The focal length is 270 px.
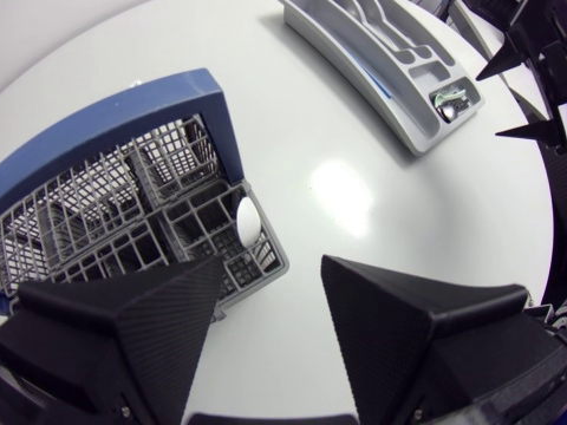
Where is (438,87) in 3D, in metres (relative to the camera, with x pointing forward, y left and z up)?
(0.353, -0.260, 0.199)

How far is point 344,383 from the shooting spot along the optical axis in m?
0.249

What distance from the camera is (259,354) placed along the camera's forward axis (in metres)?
0.248

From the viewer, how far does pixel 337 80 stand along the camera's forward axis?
1.210ft

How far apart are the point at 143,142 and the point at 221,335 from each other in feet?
0.647

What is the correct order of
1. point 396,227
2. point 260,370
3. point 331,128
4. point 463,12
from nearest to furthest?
point 260,370, point 396,227, point 331,128, point 463,12

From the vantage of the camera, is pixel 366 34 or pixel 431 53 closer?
pixel 366 34

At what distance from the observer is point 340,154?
0.330 m

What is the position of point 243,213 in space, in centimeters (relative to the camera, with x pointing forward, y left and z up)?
(13.6, 2.0, 0.0)

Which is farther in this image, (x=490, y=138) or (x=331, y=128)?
(x=490, y=138)

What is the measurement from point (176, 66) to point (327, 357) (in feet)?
1.434

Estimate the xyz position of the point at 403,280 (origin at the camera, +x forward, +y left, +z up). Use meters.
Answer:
(0.067, -0.033, -0.019)

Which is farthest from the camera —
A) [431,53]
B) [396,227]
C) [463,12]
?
[463,12]

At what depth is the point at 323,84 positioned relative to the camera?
14.27 inches

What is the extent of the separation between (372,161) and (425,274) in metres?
0.163

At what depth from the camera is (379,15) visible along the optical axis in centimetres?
41.8

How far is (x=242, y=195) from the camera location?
0.556 ft

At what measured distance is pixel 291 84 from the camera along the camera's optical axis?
35.4 centimetres

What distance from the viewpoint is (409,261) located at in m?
0.301

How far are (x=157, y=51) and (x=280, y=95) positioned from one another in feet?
0.735

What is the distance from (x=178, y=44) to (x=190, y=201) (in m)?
0.349

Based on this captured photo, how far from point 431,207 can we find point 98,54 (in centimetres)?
59.7

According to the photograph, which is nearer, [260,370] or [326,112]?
[260,370]
